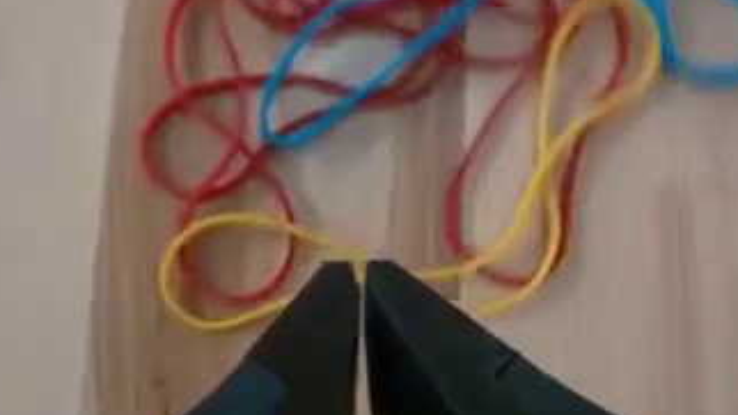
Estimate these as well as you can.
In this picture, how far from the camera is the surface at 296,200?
The surface at 296,200 lies at roughly 18.2 cm from the camera.
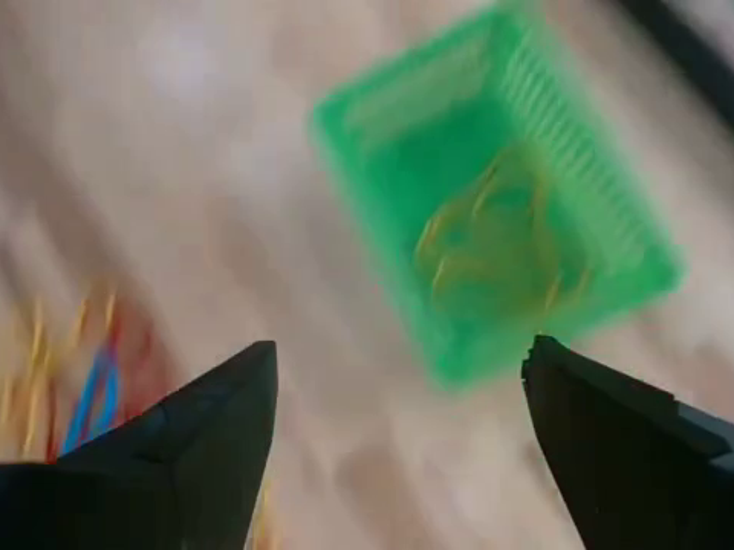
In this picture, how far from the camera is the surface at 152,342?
The surface at 152,342 lies at roughly 30.6 cm from the camera.
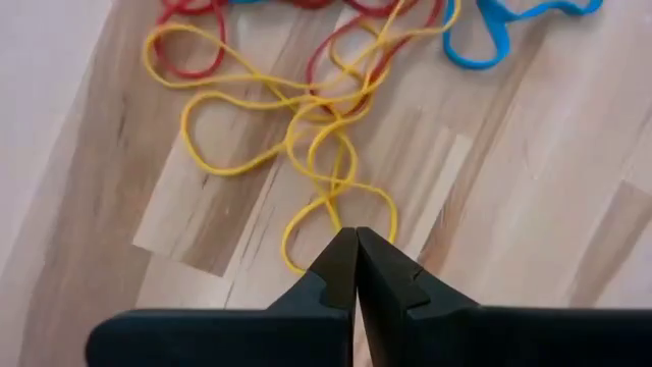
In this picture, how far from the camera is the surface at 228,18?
The surface at 228,18 lies at roughly 14.4 cm from the camera.
